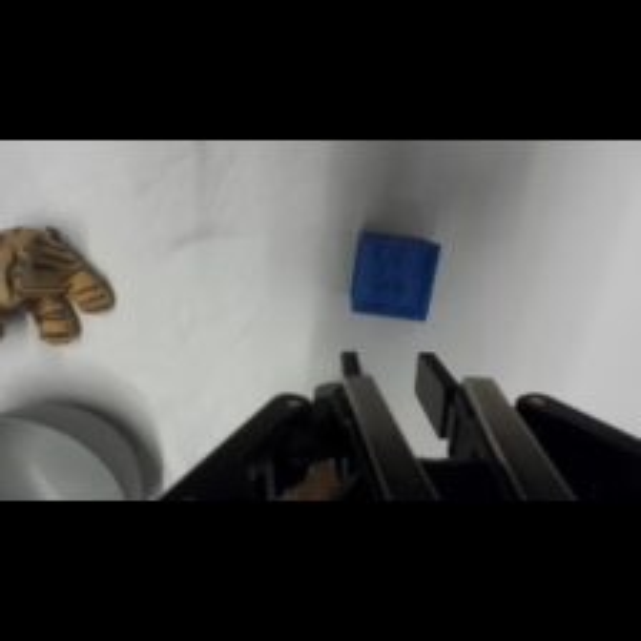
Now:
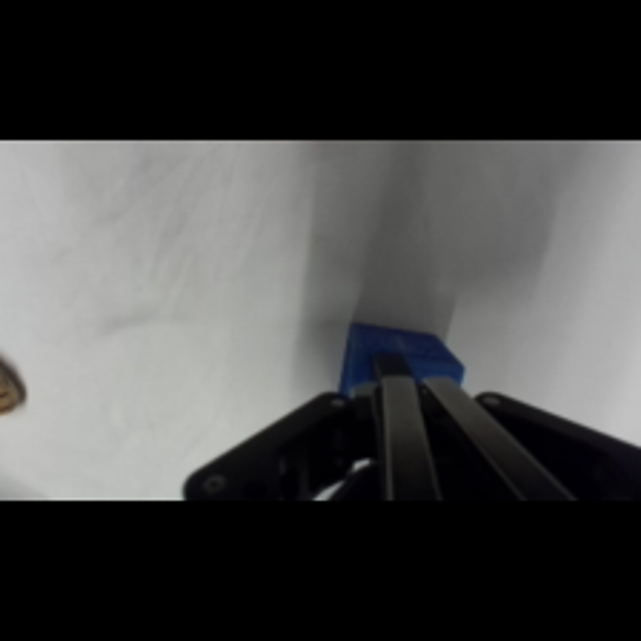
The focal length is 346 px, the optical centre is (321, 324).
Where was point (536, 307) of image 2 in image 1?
[499, 214]
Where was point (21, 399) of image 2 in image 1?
[112, 302]
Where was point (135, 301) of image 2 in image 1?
[198, 222]
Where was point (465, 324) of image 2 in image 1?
[446, 230]
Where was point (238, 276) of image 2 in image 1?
[275, 198]
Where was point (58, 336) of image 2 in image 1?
[140, 252]
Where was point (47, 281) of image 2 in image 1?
[131, 209]
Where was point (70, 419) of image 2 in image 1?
[148, 318]
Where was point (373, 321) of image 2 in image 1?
[377, 230]
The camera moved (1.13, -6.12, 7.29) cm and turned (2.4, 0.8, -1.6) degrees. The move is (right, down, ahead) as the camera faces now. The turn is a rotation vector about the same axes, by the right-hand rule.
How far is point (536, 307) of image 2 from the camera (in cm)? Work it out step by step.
Same point in image 1: (499, 214)
Lens distortion: small
Without the rotation = (499, 214) rotated by (-2.4, -0.8, 1.6) degrees = (494, 235)
Disparity in y = 235 - 307 = -72 px
Pixels from centre = 235 - 324 = -89 px
Depth = (focal length × move down - pixels from centre × move ahead) / disparity = (346 × (-6.12) - (-89) × 7.29) / (-72) = (-2117.52 - (-648.81)) / (-72) = -1468.71 / (-72) = 20.4 cm
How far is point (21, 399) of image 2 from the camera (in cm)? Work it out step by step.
Same point in image 1: (112, 302)
Lens distortion: small
Without the rotation = (112, 302) rotated by (-2.4, -0.8, 1.6) degrees = (106, 310)
Disparity in y = 310 - 399 = -89 px
Pixels from centre = 310 - 324 = -14 px
Depth = (focal length × move down - pixels from centre × move ahead) / disparity = (346 × (-6.12) - (-14) × 7.29) / (-89) = (-2117.52 - (-102.06)) / (-89) = -2015.46 / (-89) = 22.6 cm
